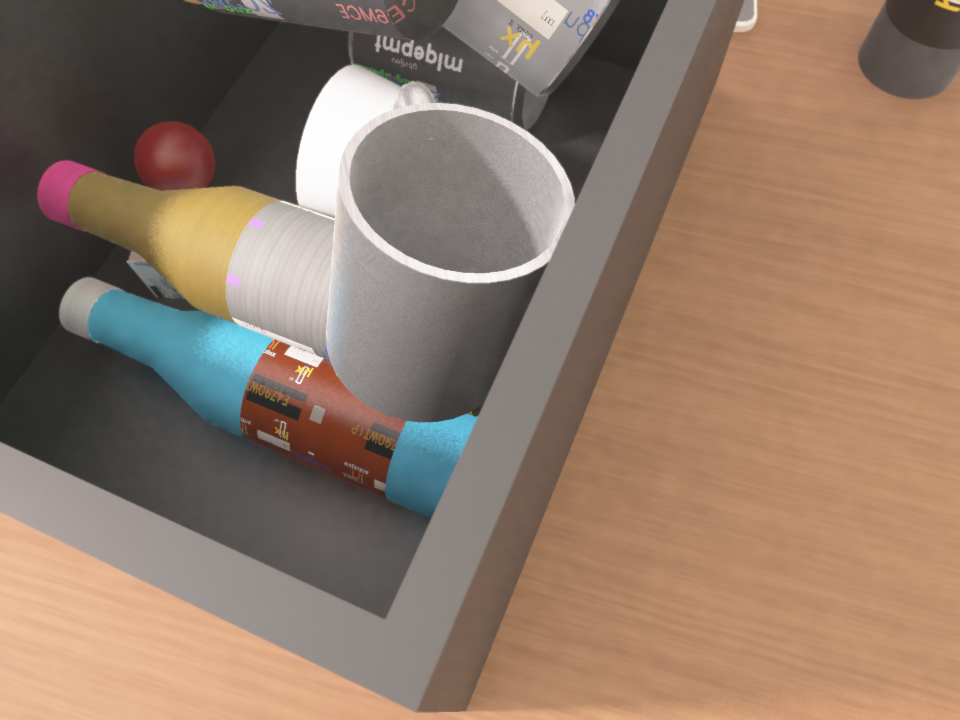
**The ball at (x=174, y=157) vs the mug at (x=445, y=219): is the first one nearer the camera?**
No.

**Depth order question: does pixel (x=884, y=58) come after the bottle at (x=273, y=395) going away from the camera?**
Yes.

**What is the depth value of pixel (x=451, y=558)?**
15.5 centimeters.

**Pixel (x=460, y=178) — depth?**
25.7 centimeters.

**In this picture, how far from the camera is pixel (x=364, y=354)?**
24.2 centimeters.

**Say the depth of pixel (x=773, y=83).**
49.1 centimeters.

